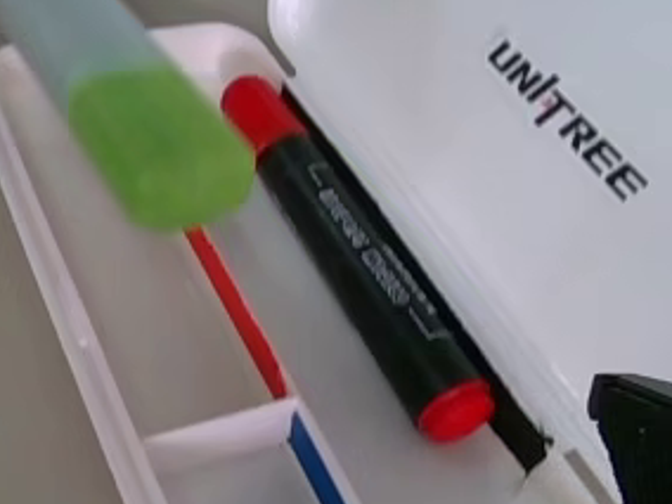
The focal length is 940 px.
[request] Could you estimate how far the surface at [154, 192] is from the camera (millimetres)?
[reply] 177 millimetres.
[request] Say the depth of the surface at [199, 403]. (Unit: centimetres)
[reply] 21 centimetres.
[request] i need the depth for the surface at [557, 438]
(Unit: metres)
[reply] 0.21 metres.
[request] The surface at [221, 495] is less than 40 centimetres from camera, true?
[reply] Yes.
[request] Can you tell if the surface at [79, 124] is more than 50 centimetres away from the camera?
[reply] No.
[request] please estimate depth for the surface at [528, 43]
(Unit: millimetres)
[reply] 239 millimetres.
